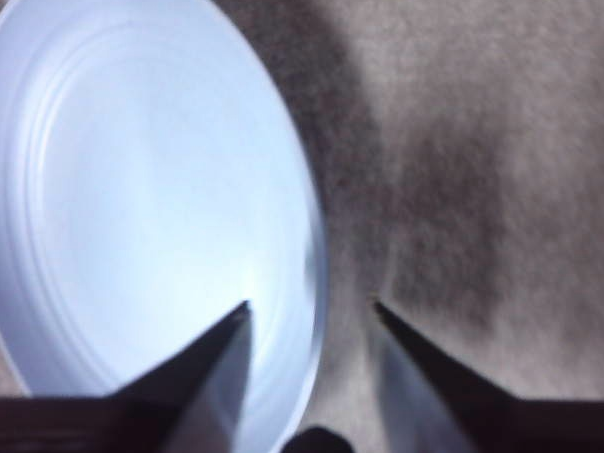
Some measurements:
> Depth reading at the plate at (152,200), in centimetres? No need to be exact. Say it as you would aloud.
eighteen centimetres
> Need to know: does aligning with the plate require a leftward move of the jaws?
yes
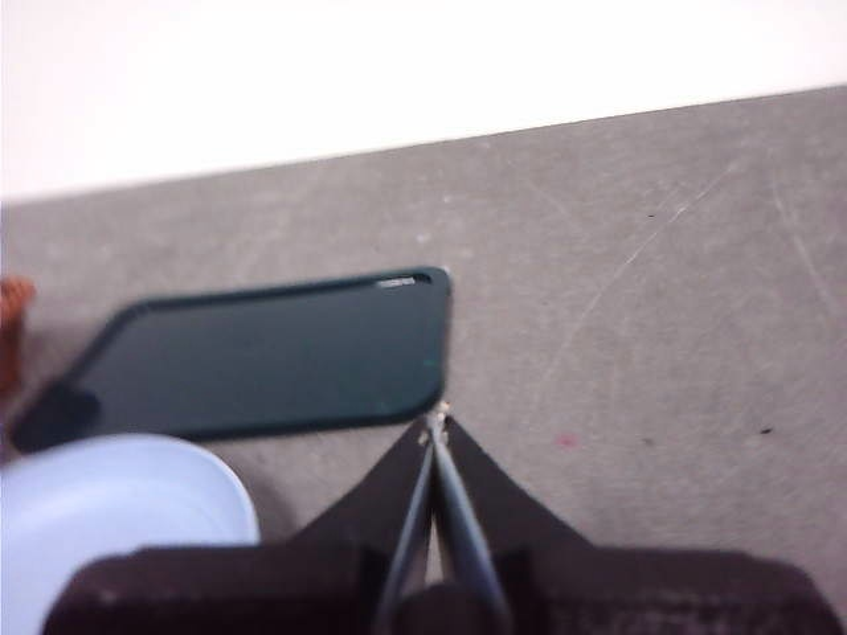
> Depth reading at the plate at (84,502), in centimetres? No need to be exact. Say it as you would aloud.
thirty-one centimetres
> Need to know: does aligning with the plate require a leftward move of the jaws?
yes
